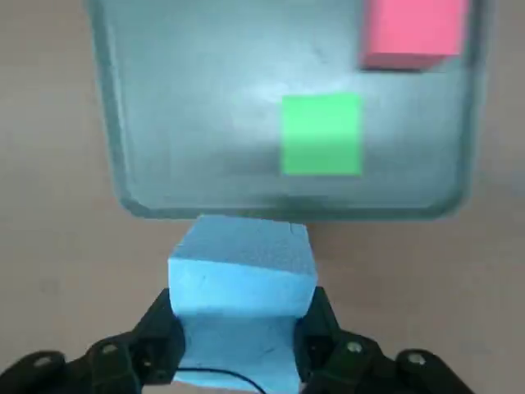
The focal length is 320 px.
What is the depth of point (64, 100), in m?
0.34
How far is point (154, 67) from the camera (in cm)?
31.5
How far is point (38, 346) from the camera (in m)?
0.42
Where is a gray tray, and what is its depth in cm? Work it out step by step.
Position in the image: (197, 107)
Edge pixels: (103, 111), (475, 111)
Span in the image = 475 - 103 = 372 px
Physical span ≈ 36.0 cm
Depth = focal length · physical span / span in the image = 320 · 36.0 / 372 = 31.0 cm
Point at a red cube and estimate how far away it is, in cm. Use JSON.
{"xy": [410, 33], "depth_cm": 22.3}
